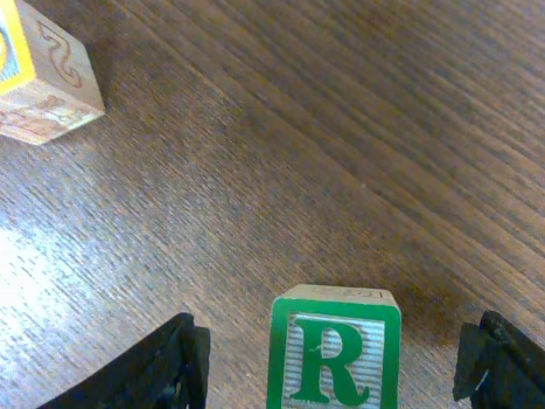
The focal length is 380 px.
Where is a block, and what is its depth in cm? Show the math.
Position in the image: (335, 331)
Opposite edges: (269, 345), (400, 351)
Size in pixels = sqrt((400 - 269)^2 + (351 - 345)^2) = 131 px
Real size ≈ 3.1 cm
Distance from the camera = focal length * real size / size in pixels = 380 * 3.1 / 131 = 9.0 cm
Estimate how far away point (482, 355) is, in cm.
8.0
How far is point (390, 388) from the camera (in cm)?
8.6
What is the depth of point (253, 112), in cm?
12.9
